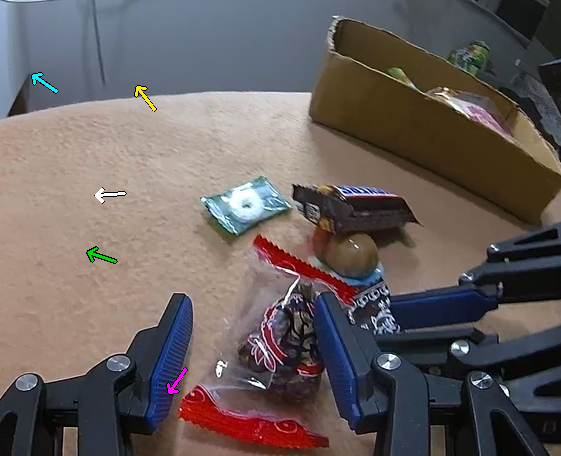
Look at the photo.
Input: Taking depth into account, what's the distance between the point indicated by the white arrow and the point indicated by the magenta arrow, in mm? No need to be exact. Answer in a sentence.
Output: The distance of the point indicated by the white arrow from the point indicated by the magenta arrow is about 117 mm.
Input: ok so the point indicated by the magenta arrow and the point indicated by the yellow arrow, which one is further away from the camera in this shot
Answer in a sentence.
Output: In terms of distance to the camera, between the point indicated by the magenta arrow and the point indicated by the yellow arrow the larger belongs to the point indicated by the yellow arrow.
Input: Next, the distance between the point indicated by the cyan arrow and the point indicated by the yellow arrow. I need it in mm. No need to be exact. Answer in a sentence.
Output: The 3D distance between the point indicated by the cyan arrow and the point indicated by the yellow arrow comes to 228 mm.
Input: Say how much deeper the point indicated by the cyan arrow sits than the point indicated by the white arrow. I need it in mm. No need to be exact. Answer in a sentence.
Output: Behind the point indicated by the white arrow, at a greater camera distance, sits the point indicated by the cyan arrow, by 287 mm.
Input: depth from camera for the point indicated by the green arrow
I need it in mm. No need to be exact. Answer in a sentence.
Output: By my estimate, the point indicated by the green arrow is 131 mm from the camera.
